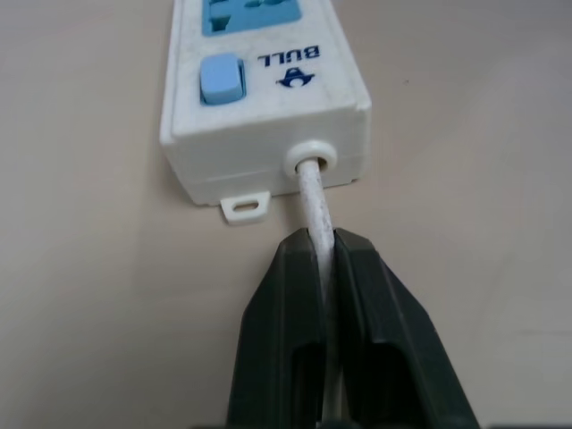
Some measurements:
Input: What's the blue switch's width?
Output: 12 millimetres.
